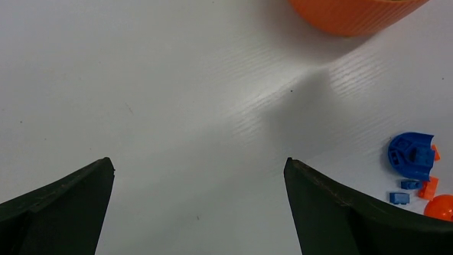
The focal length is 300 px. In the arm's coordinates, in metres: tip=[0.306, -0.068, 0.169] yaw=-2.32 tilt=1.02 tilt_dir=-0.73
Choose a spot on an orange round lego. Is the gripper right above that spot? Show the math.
Orange round lego: pixel (440, 207)
Spot straight below the gripper: (209, 169)
Error right in the image ≈ 0.235 m
Error up in the image ≈ -0.041 m
Image right, in the arm's axes = (cos(yaw), sin(yaw)) = (cos(-2.32), sin(-2.32)) = (-0.681, -0.732)
Image up, in the arm's axes = (-sin(yaw), cos(yaw)) = (0.732, -0.681)
Move = error right * image right + error up * image up = 0.235 * (-0.681, -0.732) + (-0.041) * (0.732, -0.681) = (-0.190, -0.144) m
Target = tip + move = (0.306, -0.068) + (-0.190, -0.144) = (0.116, -0.212) m
Distance to move = sqrt((-0.190)^2 + (-0.144)^2) = 0.238 m
Lined up (within 0.02 m)? 0.238 >= 0.02, so no
